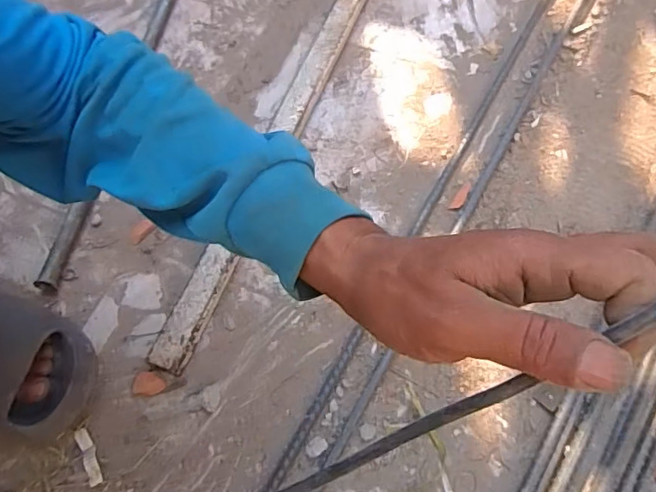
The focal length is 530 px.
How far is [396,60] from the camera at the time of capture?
29.94 inches

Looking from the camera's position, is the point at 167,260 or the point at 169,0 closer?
the point at 167,260

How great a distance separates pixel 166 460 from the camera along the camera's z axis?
0.531 metres

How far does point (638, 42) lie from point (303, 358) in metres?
0.660

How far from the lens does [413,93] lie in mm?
733

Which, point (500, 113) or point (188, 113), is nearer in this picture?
point (188, 113)

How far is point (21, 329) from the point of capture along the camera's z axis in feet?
1.804

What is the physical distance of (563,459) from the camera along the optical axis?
50.6 cm

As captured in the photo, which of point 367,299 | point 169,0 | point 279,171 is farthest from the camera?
point 169,0

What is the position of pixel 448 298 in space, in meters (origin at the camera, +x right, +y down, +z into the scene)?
(0.046, 0.020, 0.205)

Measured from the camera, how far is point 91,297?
61.8cm

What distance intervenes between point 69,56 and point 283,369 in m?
0.373

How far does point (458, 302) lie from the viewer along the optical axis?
0.666 ft

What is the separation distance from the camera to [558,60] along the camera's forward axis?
2.443ft

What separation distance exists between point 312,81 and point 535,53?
32.1 centimetres

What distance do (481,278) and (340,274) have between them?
0.216ft

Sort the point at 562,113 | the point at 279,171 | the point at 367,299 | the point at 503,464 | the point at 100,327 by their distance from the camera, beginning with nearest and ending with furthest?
the point at 367,299, the point at 279,171, the point at 503,464, the point at 100,327, the point at 562,113

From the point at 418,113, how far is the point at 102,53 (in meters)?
0.481

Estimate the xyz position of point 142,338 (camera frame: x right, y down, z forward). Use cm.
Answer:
(-20.6, 10.2, 59.1)

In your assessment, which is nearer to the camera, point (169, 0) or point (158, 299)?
point (158, 299)

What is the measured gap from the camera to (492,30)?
0.785 metres

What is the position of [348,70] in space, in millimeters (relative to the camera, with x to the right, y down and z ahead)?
(29, -249, 756)

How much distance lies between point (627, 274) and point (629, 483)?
41.6 cm
